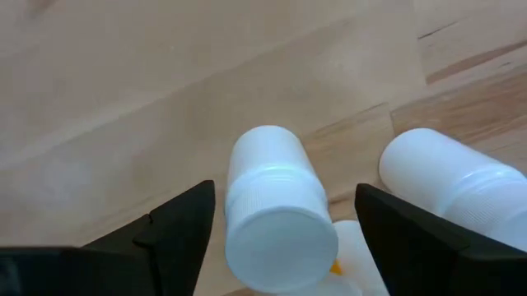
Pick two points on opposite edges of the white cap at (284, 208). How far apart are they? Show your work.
Real size ~ 3.3 cm
Endpoints: (225, 210), (326, 208)
Size in pixels = sqrt((326 - 225)**2 + (210 - 208)**2) = 101 px
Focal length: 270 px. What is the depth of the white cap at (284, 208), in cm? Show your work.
Depth = focal length * real size / size in pixels = 270 * 3.3 / 101 = 8.8 cm
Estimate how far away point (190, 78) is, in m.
0.130
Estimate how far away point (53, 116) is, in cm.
13.3
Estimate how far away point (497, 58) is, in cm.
13.4
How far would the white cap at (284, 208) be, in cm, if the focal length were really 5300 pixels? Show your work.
Depth = focal length * real size / size in pixels = 5300 * 3.3 / 101 = 173.2 cm
